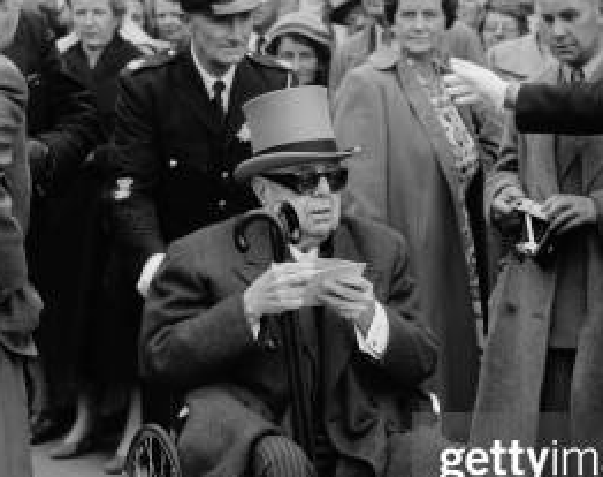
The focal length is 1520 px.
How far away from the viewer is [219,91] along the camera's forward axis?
571cm

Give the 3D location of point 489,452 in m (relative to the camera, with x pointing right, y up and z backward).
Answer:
(0.59, -0.67, -4.77)

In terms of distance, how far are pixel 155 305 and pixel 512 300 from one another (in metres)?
1.62

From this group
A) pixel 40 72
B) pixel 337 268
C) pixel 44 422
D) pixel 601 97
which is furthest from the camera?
pixel 44 422

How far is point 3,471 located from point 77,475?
261 cm

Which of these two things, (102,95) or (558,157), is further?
(102,95)

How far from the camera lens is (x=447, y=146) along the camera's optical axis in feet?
18.8

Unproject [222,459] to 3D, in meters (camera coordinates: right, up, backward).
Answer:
(-0.21, -0.58, -3.96)

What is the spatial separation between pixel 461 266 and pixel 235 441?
202 centimetres

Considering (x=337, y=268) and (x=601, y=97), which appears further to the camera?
(x=601, y=97)

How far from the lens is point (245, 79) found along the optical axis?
573 cm

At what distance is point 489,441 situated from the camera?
545cm

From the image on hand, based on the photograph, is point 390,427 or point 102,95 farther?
point 102,95

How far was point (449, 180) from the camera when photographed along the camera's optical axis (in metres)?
5.73

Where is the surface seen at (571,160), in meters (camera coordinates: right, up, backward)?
(0.95, 0.27, -5.36)

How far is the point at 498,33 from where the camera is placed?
377 inches

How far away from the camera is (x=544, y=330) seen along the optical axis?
538cm

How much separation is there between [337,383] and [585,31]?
1761 mm

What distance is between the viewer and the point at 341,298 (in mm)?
4104

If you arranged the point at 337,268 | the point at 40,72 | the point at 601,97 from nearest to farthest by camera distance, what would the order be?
the point at 337,268, the point at 601,97, the point at 40,72

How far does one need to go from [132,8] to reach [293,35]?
6.85ft

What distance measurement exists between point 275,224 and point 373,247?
0.31 m

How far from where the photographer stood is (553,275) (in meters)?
5.37
